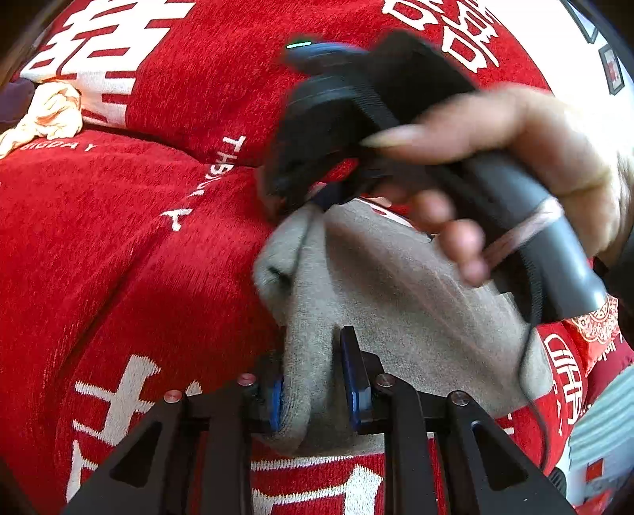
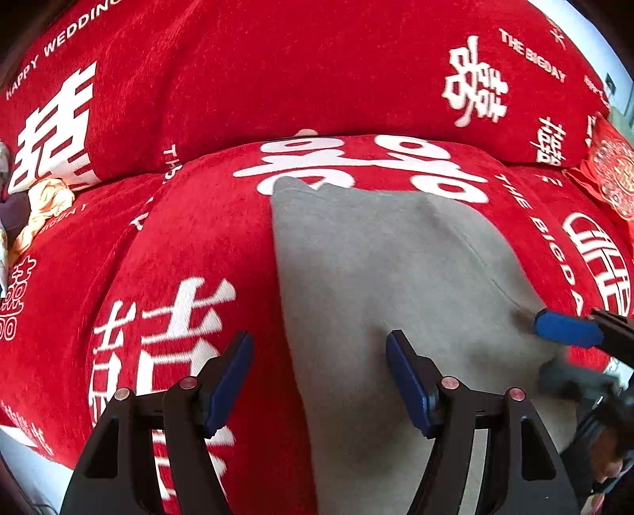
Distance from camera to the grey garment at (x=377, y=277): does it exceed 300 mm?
No.
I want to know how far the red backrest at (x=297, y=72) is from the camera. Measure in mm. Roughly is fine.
Approx. 276 mm.
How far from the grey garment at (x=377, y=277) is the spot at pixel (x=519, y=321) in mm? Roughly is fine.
Approx. 118 mm.
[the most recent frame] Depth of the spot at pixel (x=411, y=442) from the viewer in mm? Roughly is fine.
Approx. 100 mm.
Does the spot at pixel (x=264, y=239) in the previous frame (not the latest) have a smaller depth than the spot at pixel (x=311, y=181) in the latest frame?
Yes.
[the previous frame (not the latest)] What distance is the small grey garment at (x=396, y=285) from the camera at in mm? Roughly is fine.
Approx. 203 mm.
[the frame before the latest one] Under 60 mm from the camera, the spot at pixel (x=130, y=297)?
No.
